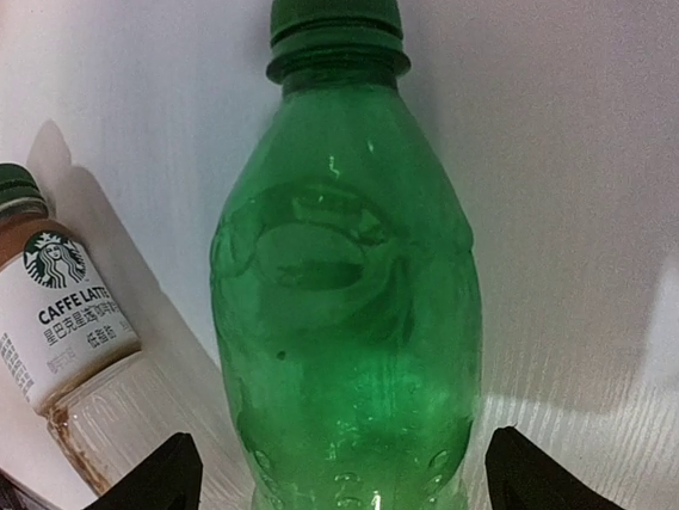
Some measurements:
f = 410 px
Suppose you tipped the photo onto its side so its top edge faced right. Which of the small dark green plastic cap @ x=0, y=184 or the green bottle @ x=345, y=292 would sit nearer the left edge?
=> The green bottle.
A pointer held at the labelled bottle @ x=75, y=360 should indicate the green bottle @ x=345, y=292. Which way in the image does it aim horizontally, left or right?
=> Right.
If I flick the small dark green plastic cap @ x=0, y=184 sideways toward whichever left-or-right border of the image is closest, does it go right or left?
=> Left.
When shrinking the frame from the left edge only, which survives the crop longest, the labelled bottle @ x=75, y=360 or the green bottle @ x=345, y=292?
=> The green bottle.
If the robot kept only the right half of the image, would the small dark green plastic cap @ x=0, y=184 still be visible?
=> No.
